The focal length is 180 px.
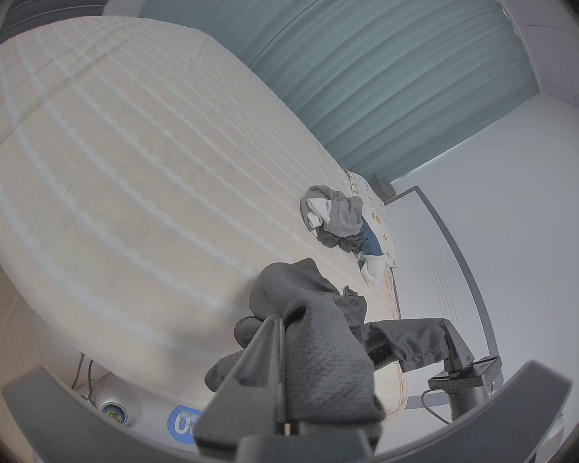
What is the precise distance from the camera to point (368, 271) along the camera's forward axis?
676mm

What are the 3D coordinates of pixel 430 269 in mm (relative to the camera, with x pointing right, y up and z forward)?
(798, -217, 834)

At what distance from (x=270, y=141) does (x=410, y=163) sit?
1572 millimetres

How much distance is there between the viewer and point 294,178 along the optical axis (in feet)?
2.016

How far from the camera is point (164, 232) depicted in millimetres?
228

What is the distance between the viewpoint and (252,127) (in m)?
0.558

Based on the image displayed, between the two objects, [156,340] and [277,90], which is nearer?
[156,340]

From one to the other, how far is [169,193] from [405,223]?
1393 millimetres

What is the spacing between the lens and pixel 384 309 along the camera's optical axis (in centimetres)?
74.5

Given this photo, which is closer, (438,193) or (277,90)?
(438,193)

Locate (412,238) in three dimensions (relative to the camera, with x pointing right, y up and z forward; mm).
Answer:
(824, -51, 1046)

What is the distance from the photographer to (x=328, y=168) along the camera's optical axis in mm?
1022

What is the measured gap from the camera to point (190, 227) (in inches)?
10.38

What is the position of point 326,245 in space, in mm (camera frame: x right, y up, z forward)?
(123, -46, 576)

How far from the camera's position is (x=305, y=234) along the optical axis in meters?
0.511

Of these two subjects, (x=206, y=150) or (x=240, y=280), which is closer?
(x=240, y=280)

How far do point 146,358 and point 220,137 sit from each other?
477mm

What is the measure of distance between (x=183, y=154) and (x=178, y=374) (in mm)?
372

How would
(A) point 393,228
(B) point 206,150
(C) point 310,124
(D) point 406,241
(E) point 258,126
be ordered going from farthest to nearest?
(C) point 310,124
(A) point 393,228
(D) point 406,241
(E) point 258,126
(B) point 206,150

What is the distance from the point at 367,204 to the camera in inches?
40.16

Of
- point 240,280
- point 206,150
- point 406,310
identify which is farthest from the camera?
point 406,310

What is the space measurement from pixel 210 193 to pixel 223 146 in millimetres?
165

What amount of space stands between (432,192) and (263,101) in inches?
53.75
